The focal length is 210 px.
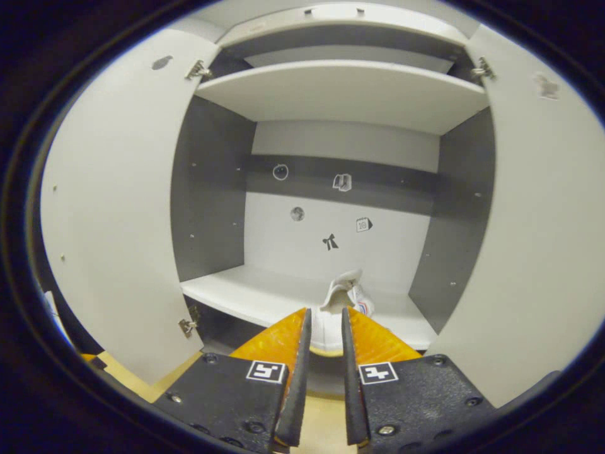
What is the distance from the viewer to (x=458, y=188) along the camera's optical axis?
0.270 meters

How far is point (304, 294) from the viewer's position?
43.1 cm

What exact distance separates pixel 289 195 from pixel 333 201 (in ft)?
0.382

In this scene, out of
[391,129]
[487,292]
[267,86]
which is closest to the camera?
[487,292]

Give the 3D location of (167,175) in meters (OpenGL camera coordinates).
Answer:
(-0.232, 0.098, -0.275)

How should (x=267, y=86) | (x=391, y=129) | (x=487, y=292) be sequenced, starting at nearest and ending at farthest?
(x=487, y=292) → (x=267, y=86) → (x=391, y=129)

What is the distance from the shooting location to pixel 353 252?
49.4 cm

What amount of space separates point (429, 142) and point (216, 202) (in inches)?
21.10

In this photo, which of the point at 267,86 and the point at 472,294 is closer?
the point at 472,294

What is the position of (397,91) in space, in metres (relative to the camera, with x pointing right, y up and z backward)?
(0.148, 0.263, -0.236)

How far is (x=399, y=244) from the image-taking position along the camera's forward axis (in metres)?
0.452

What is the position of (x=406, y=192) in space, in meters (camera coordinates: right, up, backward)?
(0.243, 0.096, -0.426)

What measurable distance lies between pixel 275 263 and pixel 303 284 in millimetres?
121

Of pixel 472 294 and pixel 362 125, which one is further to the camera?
pixel 362 125

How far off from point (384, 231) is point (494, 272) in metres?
0.332

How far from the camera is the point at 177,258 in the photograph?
0.332 m

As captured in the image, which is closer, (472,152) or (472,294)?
(472,294)

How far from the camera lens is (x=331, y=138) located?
462 mm

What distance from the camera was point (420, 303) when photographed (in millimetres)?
358

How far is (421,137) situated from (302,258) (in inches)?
18.91

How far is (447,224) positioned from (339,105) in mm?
352

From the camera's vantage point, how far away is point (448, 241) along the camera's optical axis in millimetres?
291

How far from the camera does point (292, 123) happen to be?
1.591ft
